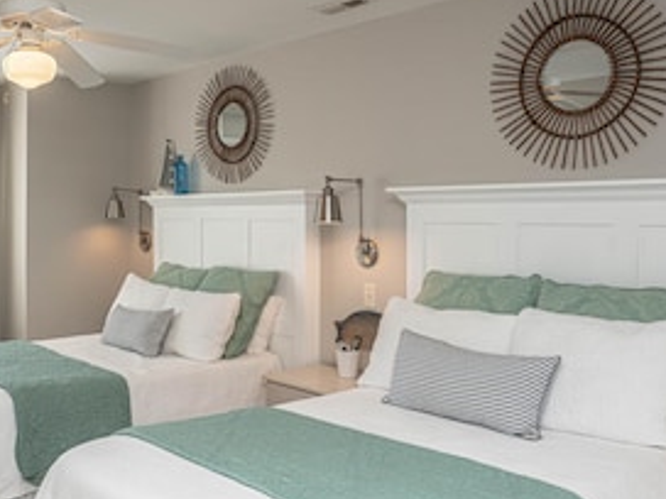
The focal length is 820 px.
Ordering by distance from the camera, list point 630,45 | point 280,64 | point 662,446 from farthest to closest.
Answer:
1. point 280,64
2. point 630,45
3. point 662,446

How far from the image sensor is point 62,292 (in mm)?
5596

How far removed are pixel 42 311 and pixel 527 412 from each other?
3.82 m

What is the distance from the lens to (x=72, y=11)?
12.3 ft

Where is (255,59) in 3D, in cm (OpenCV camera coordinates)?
(-47, -111, 488)

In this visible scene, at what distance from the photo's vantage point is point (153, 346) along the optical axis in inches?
164

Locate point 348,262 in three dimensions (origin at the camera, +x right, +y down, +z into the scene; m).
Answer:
(0.06, 0.07, 4.37)

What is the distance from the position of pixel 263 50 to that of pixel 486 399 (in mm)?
2745

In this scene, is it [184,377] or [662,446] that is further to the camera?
[184,377]

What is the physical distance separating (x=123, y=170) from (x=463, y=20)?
294 centimetres

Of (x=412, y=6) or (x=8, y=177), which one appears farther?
(x=8, y=177)

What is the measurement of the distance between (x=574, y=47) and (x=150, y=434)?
2.27 m

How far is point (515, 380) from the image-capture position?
2.83 m

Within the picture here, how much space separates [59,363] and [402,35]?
2297 mm

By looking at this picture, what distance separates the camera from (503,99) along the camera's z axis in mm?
3773

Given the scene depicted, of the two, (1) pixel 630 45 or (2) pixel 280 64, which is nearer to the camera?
(1) pixel 630 45

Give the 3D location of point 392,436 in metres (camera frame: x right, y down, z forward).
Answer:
(0.18, 0.60, 2.68)

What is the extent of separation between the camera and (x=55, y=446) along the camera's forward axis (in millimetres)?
3359

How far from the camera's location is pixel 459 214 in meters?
3.81

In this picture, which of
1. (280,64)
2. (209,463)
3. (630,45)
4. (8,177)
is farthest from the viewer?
(8,177)

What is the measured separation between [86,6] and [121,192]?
233 centimetres

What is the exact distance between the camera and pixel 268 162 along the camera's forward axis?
4827 millimetres

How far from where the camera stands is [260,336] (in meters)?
4.57
